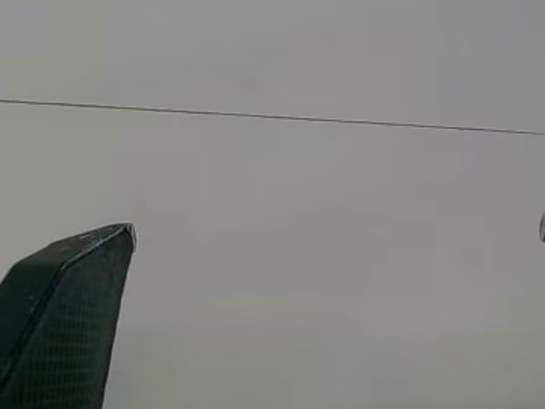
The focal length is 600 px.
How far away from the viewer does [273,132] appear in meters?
0.229

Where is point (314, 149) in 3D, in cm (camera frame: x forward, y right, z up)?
(22.6, 1.6, 2.1)

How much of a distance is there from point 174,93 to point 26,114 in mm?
55

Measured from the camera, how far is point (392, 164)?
8.90 inches

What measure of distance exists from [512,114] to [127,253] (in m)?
0.220

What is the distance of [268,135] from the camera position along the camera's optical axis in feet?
0.746

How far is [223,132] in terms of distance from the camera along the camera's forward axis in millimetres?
223

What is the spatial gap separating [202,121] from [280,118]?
0.032 m

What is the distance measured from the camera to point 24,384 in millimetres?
65

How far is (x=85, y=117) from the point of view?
0.706 ft

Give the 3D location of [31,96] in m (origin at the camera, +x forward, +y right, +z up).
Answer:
(0.218, -0.088, 0.040)

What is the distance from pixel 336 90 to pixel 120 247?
17.7 centimetres

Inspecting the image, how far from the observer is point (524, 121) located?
267 mm

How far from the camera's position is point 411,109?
10.11 inches

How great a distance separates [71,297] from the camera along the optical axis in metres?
0.076

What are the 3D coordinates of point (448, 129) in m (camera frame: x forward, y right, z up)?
(0.250, 0.075, 0.032)
